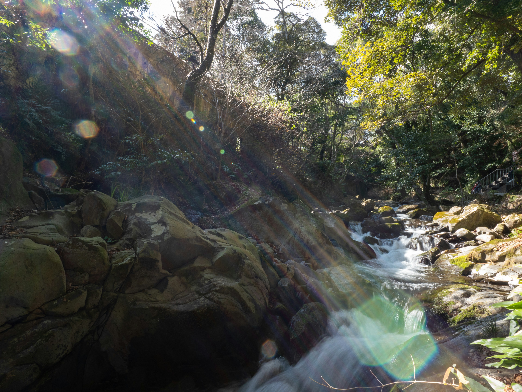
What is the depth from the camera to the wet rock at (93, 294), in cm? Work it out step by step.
Edge pixels: (91, 283), (91, 308)
Real span across the view ≈ 34.3 cm
Apparent span = 308 − 283 = 25 px
Focal length ≈ 250 px
Depth = focal length × real span ÷ apparent span = 250 × 34.3 ÷ 25 = 343.0 cm
